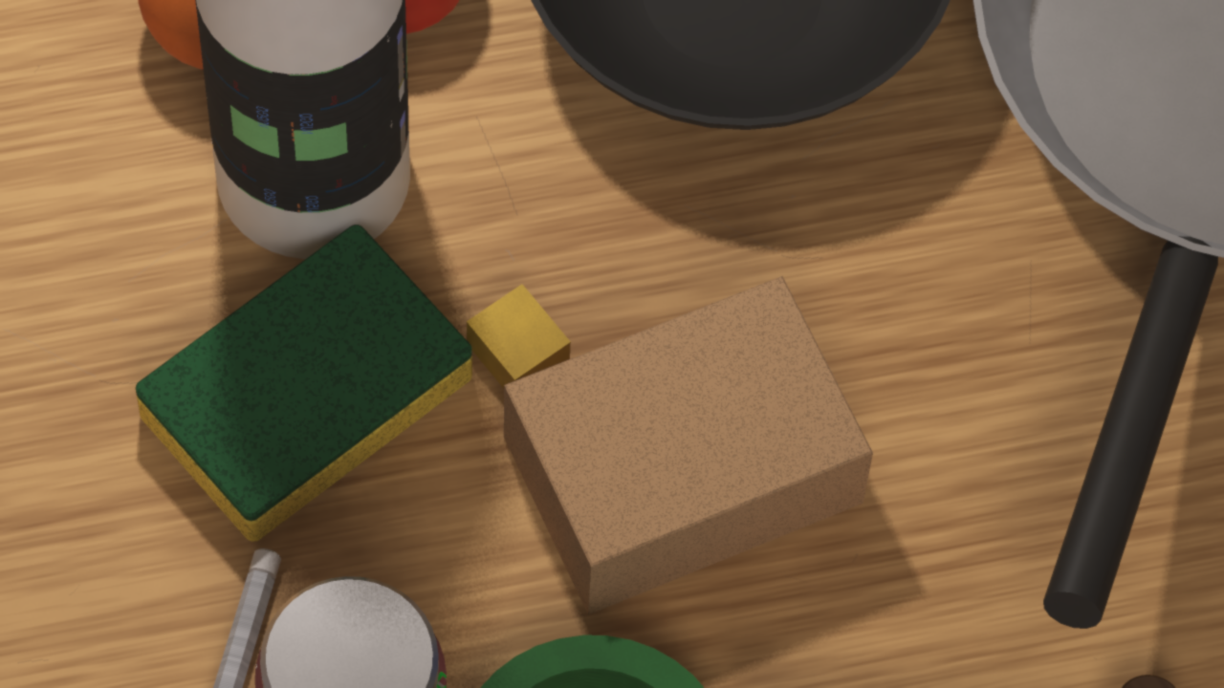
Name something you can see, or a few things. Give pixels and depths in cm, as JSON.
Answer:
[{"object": "block", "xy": [516, 337], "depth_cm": 170.8}]

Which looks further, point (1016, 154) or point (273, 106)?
point (1016, 154)

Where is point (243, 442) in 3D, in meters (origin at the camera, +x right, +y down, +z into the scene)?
(-0.138, 0.037, 1.679)

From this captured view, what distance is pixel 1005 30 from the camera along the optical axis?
1.764m

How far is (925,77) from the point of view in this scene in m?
1.783

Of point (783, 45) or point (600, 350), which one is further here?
point (783, 45)

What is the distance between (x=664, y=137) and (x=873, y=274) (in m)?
0.101

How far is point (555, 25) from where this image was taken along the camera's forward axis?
1737 millimetres

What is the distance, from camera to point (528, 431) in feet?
5.446

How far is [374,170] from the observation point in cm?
169.6

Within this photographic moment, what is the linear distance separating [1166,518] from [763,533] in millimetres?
155

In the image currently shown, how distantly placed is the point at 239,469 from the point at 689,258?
0.659ft

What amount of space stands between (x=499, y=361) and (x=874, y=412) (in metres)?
0.146

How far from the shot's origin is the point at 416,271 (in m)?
1.741

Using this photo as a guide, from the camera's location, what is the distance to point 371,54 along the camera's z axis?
1.615 metres

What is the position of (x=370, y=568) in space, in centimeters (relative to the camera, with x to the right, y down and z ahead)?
(-9.1, 8.4, 168.8)

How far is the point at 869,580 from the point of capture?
66.58 inches

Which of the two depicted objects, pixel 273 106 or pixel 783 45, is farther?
pixel 783 45
